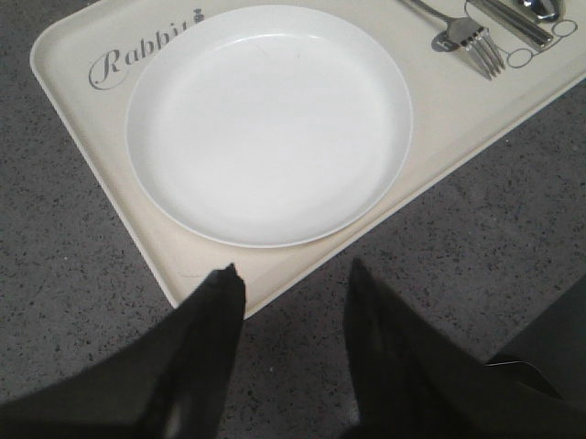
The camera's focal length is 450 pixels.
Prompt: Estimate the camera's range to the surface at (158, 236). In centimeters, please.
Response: Around 27.9 centimeters

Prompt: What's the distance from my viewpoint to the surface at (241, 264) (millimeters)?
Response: Around 270 millimeters

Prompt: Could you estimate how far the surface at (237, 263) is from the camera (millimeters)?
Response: Around 270 millimeters

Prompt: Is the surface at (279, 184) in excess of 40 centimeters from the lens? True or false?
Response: False

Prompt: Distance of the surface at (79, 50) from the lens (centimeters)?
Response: Around 34.4 centimeters

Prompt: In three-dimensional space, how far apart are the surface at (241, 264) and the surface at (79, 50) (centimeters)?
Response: Around 21.4 centimeters

